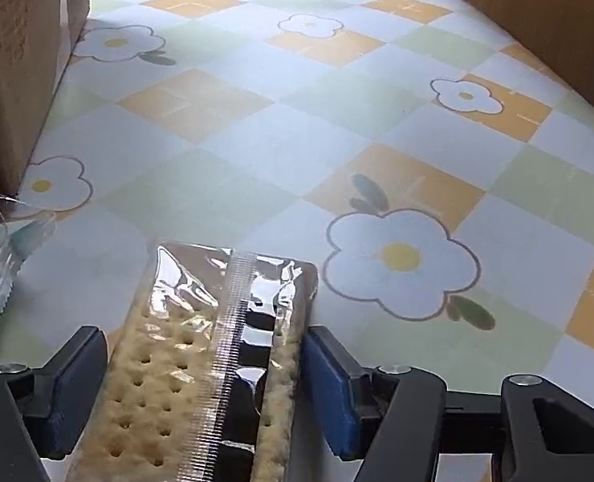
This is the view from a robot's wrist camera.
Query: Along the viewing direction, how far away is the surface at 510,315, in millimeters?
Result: The surface at 510,315 sits about 201 mm away.
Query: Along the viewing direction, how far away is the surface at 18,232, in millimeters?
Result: The surface at 18,232 sits about 187 mm away.
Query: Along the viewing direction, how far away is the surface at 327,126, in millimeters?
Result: The surface at 327,126 sits about 286 mm away.
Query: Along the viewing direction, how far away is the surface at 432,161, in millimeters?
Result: The surface at 432,161 sits about 271 mm away.
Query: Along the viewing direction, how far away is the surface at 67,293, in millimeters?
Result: The surface at 67,293 sits about 191 mm away.
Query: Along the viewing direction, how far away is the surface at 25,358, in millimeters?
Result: The surface at 25,358 sits about 169 mm away.
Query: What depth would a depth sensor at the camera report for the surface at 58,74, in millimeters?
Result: Estimated at 290 mm.
